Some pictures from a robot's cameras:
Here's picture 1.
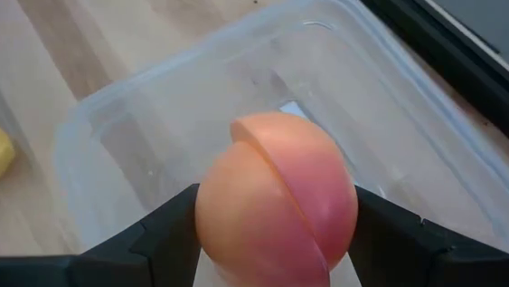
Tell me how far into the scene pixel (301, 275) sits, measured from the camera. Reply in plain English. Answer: The distance from the camera to pixel (301, 275) is 7.4 centimeters.
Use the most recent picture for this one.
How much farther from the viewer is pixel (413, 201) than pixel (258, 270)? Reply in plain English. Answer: The extra depth of pixel (413, 201) over pixel (258, 270) is 11.8 centimeters.
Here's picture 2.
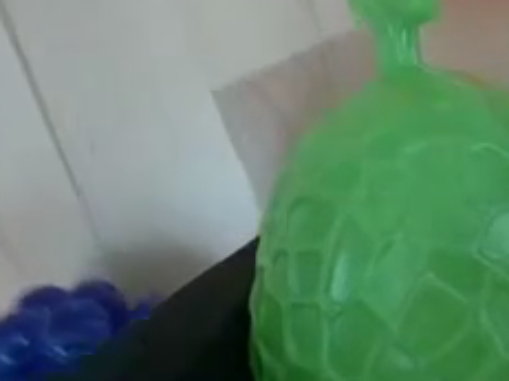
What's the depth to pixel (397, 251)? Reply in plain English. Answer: From the lens, pixel (397, 251) is about 7.1 centimeters away.
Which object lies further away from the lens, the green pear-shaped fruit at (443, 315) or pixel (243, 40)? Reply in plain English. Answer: Of the green pear-shaped fruit at (443, 315) and pixel (243, 40), the one sitting further away is pixel (243, 40).
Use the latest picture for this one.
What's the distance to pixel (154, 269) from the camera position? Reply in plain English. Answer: Pixel (154, 269) sits 19.1 centimeters from the camera.
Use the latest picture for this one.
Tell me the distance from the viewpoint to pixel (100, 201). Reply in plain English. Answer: Pixel (100, 201) sits 19.2 centimeters from the camera.
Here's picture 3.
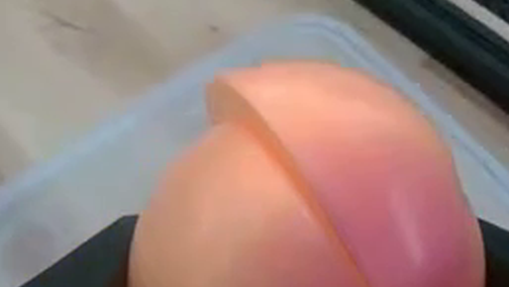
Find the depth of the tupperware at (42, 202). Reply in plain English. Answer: The image puts the tupperware at (42, 202) at a depth of 22.7 centimeters.
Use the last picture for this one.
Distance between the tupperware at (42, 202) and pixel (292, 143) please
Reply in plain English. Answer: The distance separating the tupperware at (42, 202) and pixel (292, 143) is roughly 17.1 centimeters.
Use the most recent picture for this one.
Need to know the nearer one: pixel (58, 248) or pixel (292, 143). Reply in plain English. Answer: Out of pixel (58, 248) and pixel (292, 143), closest to the camera is pixel (292, 143).
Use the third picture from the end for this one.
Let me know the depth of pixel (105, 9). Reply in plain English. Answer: Pixel (105, 9) has a depth from the camera of 23.7 centimeters.
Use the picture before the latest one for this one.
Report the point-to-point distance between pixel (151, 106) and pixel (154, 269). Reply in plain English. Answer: Taking depth into account, pixel (151, 106) and pixel (154, 269) are 4.2 centimeters apart.
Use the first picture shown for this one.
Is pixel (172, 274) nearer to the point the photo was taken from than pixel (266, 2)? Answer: yep
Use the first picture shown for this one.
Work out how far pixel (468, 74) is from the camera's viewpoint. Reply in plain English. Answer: The camera is separated from pixel (468, 74) by 20.4 centimeters.
